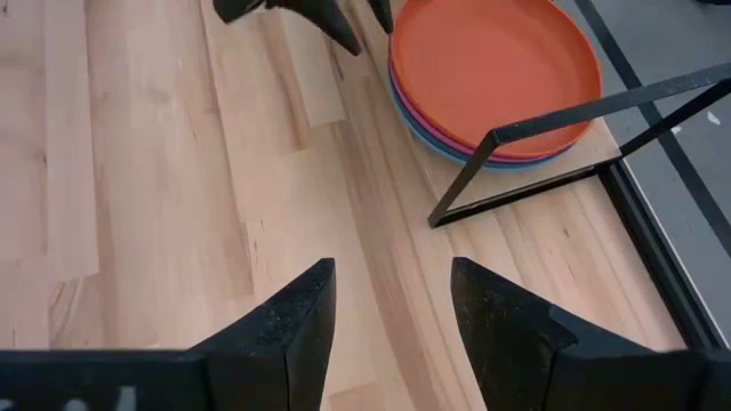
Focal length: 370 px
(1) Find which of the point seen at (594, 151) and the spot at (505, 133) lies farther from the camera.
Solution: The point seen at (594, 151)
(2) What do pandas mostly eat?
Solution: Bamboo.
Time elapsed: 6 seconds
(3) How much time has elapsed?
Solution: 6 seconds have elapsed.
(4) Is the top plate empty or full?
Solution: The top plate is empty.
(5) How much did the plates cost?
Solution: Can't tell from the photo.
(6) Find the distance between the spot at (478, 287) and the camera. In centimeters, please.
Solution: Approx. 8.6 cm
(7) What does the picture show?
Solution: A gripper's black jaws are over a light wooden surface with a stack of colorful round plates and a black metal frame.
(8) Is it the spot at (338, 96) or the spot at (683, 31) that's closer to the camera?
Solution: The spot at (338, 96)
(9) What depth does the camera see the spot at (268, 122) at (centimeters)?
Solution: Approx. 41.4 cm
